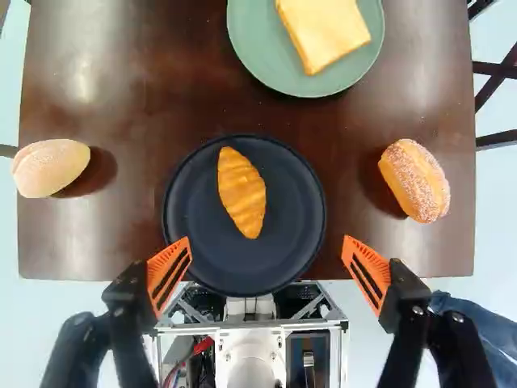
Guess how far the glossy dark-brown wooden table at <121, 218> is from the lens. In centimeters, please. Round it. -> 32 centimeters
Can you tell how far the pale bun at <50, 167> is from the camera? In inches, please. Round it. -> 10 inches
